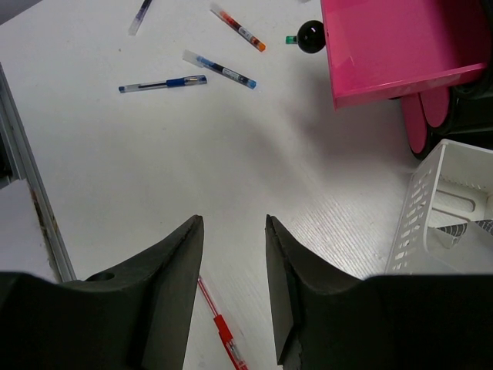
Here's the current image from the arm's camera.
[request] my fingertips and the blue pen at <190, 57>, less than 20 cm apart?
[reply] no
[request] if the hand moves 10 cm straight ahead, does it still fall short of the black knob at <310, 35>
[reply] yes
[request] Does the black knob at <310, 35> lie on the left-hand or right-hand side of the gripper?
[reply] right
